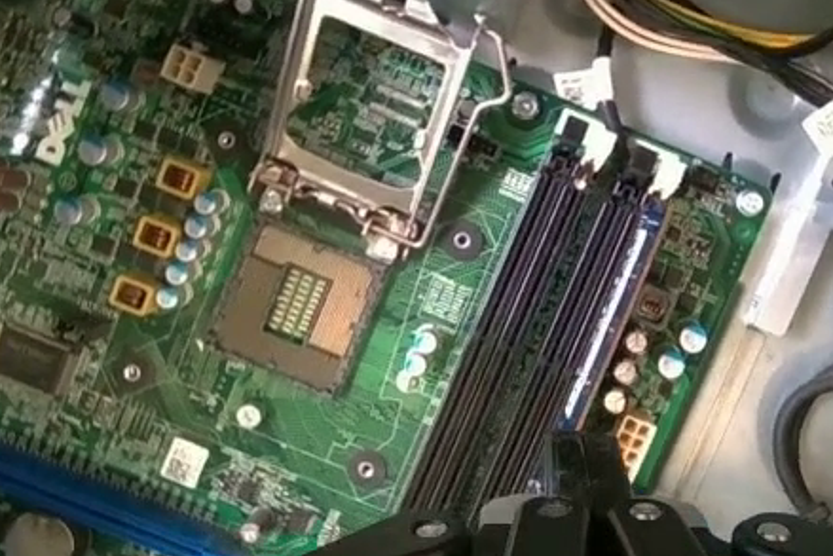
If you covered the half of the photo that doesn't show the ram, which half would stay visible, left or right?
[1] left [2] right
[2] right

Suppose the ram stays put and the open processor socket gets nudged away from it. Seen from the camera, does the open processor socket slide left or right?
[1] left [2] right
[1] left

